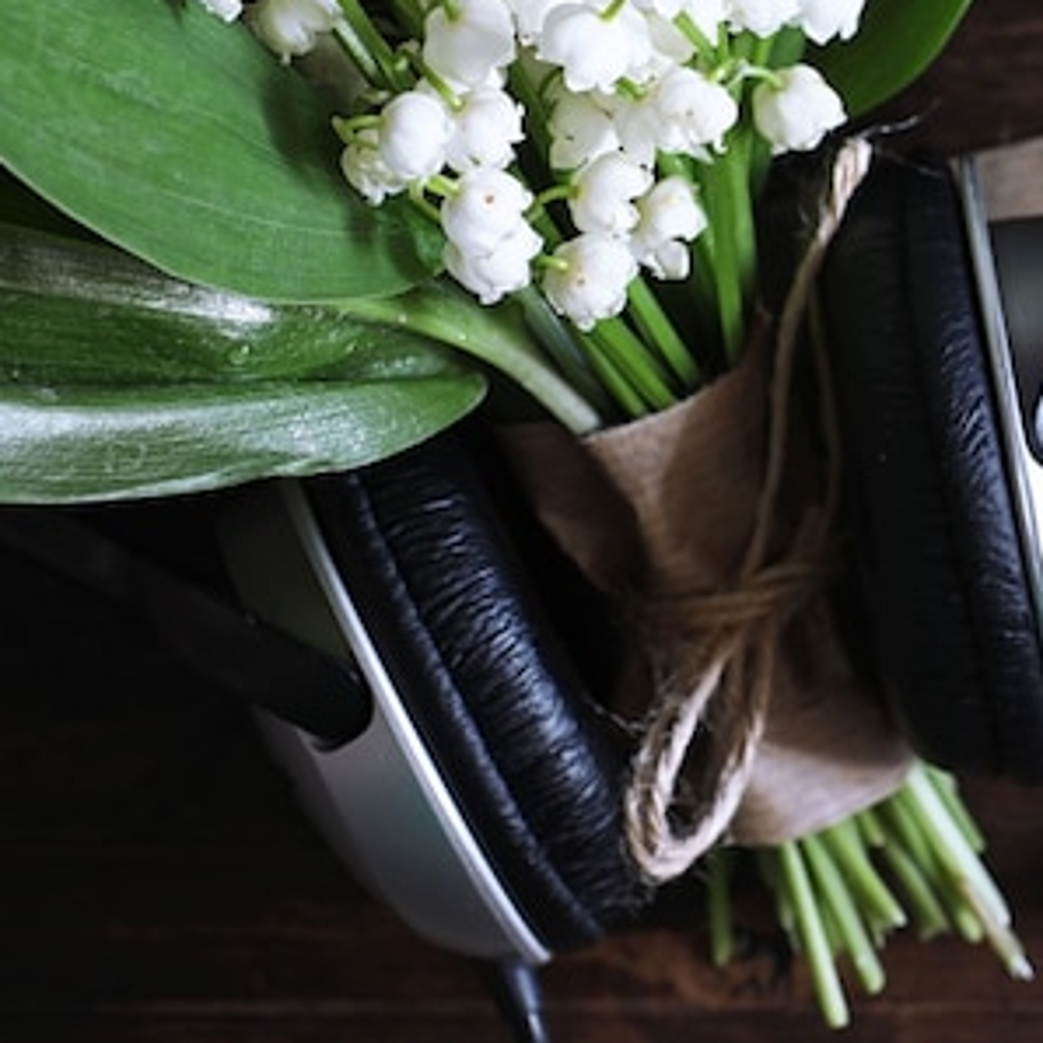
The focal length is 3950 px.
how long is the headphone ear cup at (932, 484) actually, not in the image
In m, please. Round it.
0.07
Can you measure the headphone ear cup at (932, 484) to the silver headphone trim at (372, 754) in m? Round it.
0.07
